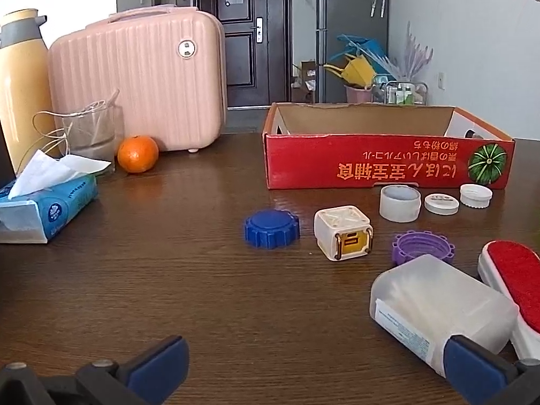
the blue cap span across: 0.054m
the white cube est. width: 0.052m
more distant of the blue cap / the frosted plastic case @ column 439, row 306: The blue cap
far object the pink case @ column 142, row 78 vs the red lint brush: The pink case
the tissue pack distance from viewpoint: 0.360m
